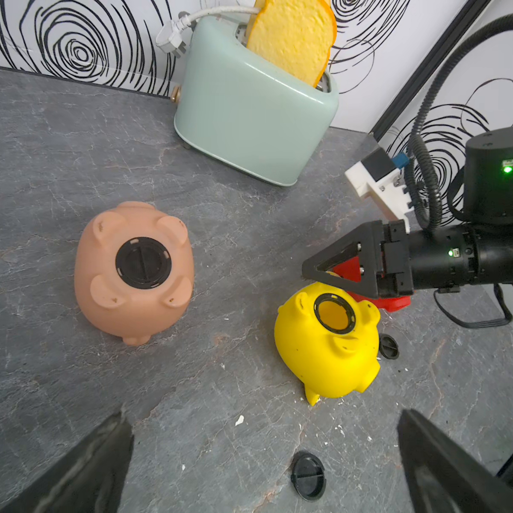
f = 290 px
**Question:** If the picture were rotated 270 degrees clockwise, would the yellow piggy bank at (x=328, y=342) appear below or above the pale pink piggy bank at (x=133, y=270)?
1: below
2: above
**Answer:** 2

**Question:** Suppose the pale pink piggy bank at (x=133, y=270) gets towed away from the yellow piggy bank at (x=328, y=342). Which side of the pale pink piggy bank at (x=133, y=270) is at the back, right or left?
1: left
2: right
**Answer:** 2

